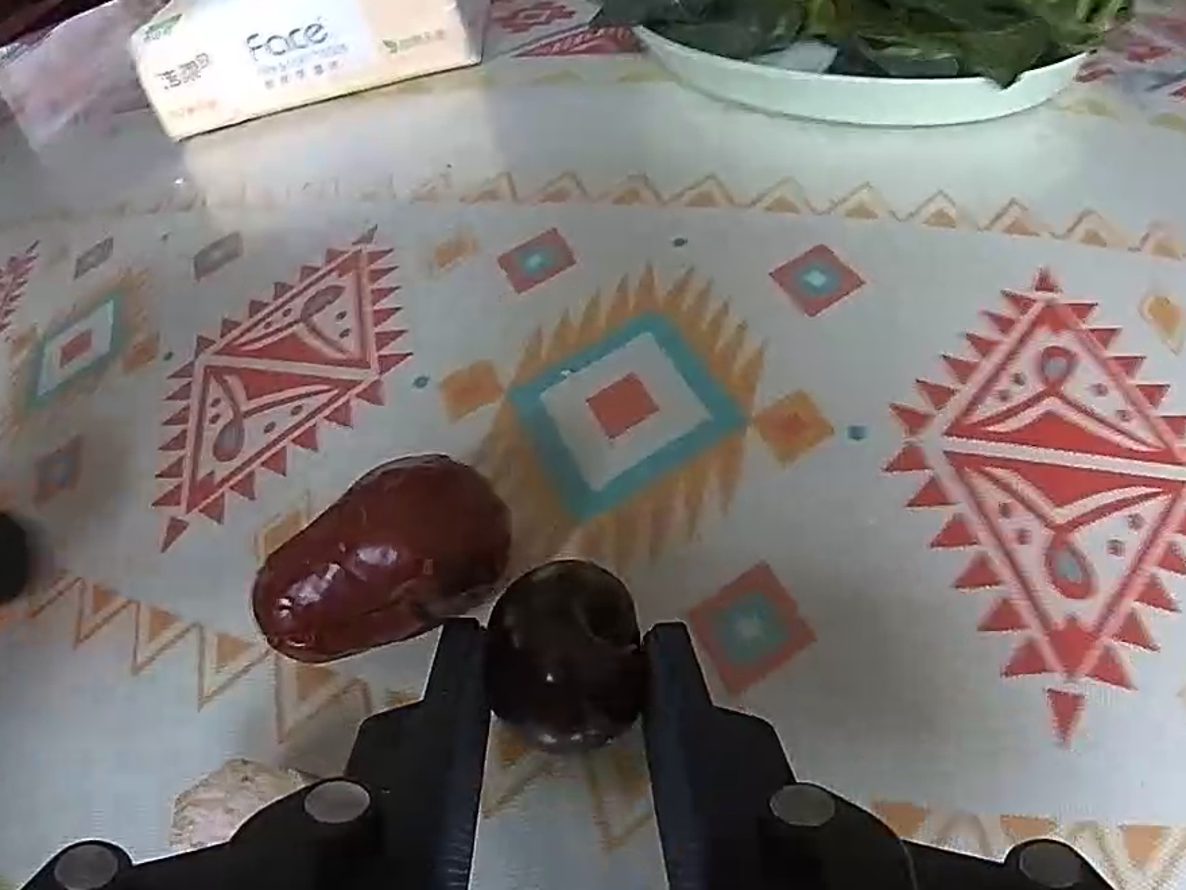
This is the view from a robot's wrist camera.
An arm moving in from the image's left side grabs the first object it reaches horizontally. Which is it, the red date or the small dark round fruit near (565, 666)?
the red date
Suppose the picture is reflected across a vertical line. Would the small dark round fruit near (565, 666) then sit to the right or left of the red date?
left
